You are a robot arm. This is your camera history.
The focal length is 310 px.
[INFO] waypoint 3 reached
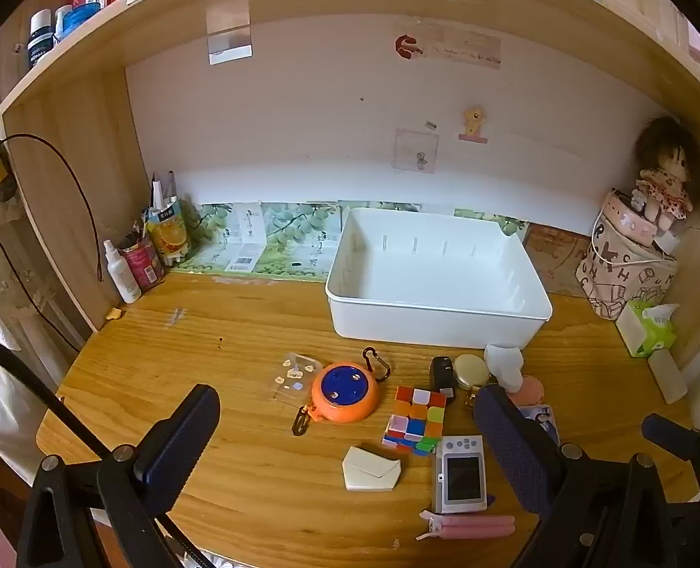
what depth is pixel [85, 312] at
15.6 inches

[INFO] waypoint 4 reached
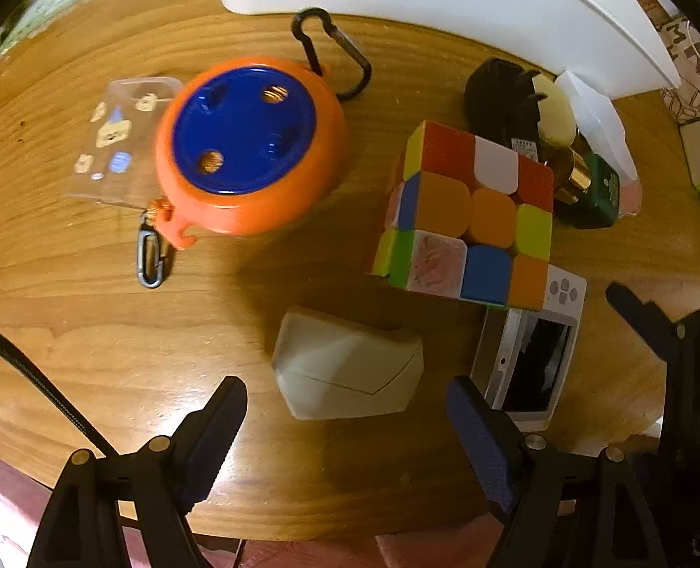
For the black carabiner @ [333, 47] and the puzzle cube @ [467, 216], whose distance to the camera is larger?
the black carabiner

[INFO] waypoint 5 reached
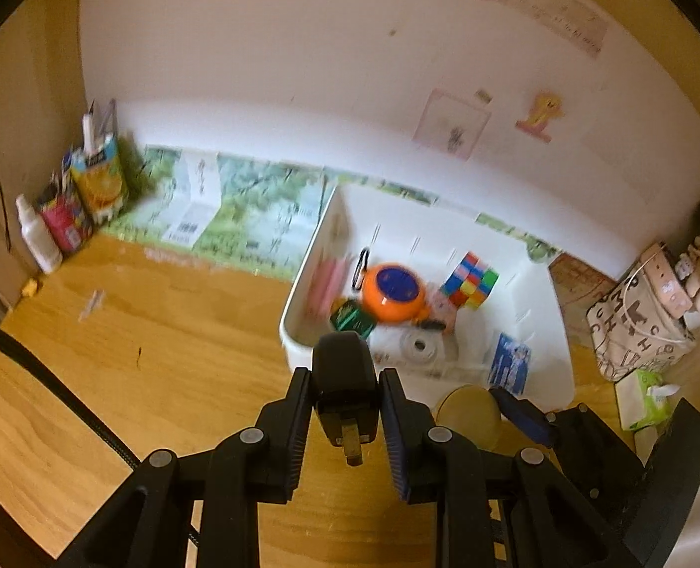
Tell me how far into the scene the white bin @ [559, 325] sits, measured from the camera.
12.1 inches

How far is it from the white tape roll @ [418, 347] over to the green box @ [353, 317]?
3.2 inches

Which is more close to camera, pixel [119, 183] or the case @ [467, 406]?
the case @ [467, 406]

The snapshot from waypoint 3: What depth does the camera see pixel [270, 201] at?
21.8 inches

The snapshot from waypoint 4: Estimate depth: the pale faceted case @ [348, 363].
4.7 inches

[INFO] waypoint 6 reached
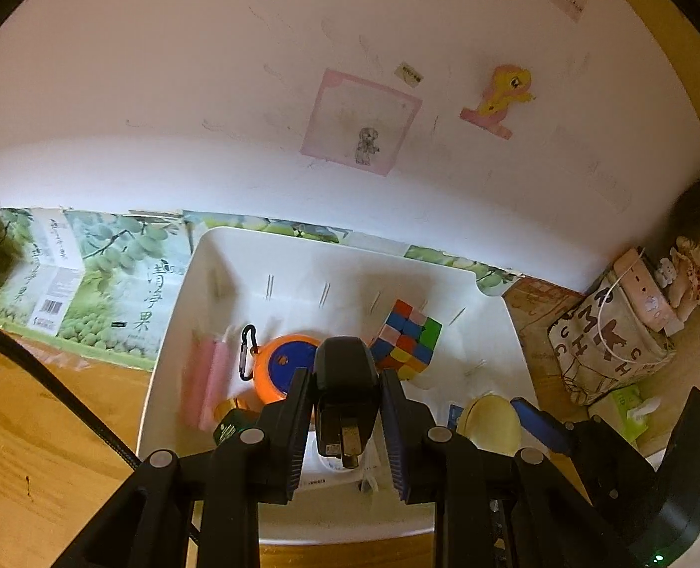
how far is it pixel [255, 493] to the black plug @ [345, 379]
2.2 inches

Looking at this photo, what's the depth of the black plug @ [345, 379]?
4.2 inches

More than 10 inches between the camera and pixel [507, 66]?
no

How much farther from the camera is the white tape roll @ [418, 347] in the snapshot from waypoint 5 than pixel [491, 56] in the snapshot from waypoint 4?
7.1 inches

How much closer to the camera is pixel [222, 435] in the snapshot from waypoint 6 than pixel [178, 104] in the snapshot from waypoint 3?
9.7 inches

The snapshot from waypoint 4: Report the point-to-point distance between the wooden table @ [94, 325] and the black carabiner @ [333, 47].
8.0 inches

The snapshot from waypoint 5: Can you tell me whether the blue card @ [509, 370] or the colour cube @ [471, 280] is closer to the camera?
the blue card

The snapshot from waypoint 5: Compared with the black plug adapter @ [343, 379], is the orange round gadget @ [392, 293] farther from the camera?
yes

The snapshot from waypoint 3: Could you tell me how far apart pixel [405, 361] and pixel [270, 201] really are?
14.9 inches

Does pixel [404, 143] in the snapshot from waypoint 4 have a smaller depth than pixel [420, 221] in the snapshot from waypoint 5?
yes

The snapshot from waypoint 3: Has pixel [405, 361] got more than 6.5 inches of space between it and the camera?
yes

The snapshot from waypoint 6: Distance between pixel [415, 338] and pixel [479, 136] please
7.4 inches

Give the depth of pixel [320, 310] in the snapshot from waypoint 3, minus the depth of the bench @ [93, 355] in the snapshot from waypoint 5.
8.6 inches

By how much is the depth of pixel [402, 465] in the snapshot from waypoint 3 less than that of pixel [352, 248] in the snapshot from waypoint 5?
5.6 inches

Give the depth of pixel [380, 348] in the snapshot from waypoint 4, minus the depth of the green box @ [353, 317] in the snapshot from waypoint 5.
-7.3 inches

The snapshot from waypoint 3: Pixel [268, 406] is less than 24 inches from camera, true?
yes

